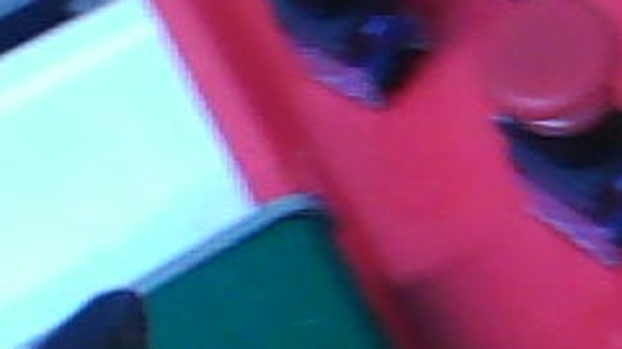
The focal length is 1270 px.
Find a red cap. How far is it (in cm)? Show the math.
Position in the image: (556, 55)
Edge pixels: (489, 56), (614, 74)
Size in the image = √((614 - 489)² + (74 - 56)²) = 126 px
True size ≈ 3.2 cm
Depth = focal length × true size / size in the image = 1270 × 3.2 / 126 = 32.3 cm
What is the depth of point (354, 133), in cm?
40.4
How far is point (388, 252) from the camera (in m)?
0.376
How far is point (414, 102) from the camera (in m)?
0.407
